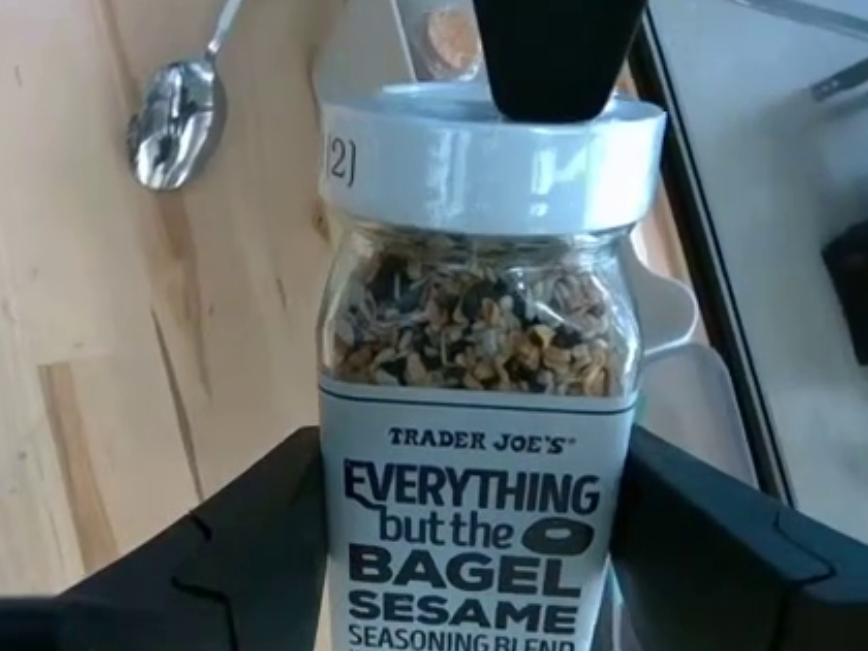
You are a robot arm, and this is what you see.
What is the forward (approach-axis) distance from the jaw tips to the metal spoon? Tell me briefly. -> Roughly 19.4 centimetres.
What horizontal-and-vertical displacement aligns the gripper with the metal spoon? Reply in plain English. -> Needs 10.7 centimetres to the left and 4.5 centimetres up to point at the metal spoon.
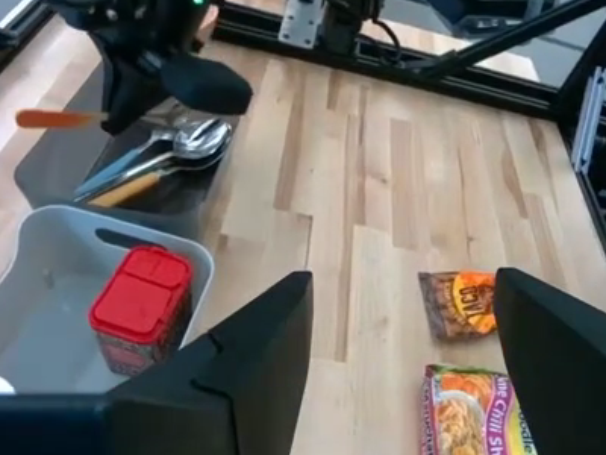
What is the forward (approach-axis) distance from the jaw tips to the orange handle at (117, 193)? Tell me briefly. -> Roughly 31.2 centimetres.
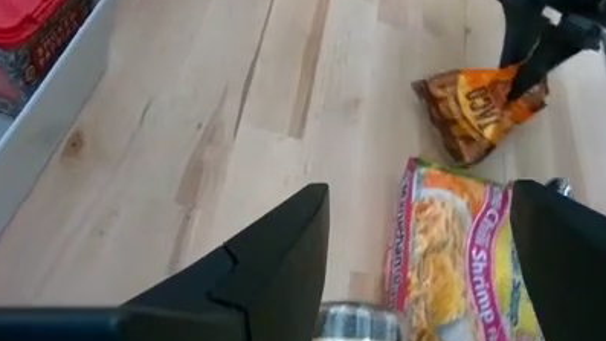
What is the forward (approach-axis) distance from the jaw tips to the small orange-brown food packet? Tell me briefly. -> Roughly 25.9 centimetres.
